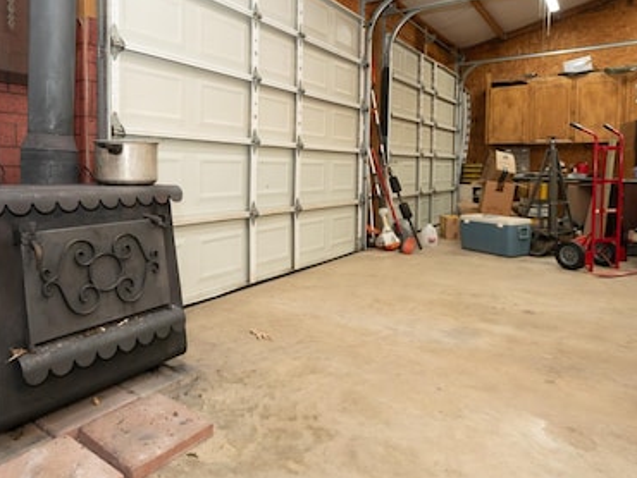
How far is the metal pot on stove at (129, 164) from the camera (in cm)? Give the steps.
Edges: (94, 161), (158, 161)
Real size ≈ 32.0 cm
Size in the image = 158 - 94 = 64 px
Focal length ≈ 450 px
Distance from the camera = focal length · real size / size in the image = 450 · 32.0 / 64 = 225.0 cm
